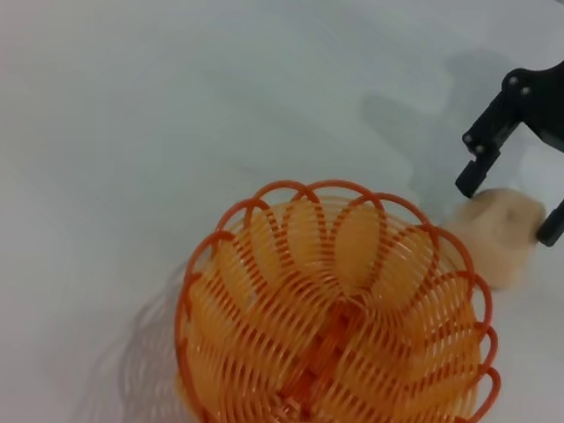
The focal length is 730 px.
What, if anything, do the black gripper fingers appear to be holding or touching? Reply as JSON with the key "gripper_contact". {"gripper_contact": "a blurry beige object"}
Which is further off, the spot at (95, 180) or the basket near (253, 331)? The spot at (95, 180), I'd say.
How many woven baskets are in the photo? There is one woven basket.
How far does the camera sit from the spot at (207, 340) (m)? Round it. Somewhere near 0.31m.
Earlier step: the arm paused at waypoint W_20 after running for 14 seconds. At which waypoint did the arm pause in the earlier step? The arm paused at waypoint W_20.
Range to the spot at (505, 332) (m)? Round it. Approximately 0.41m.
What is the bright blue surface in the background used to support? The surface isn't bright blue; it's whitish-grey.
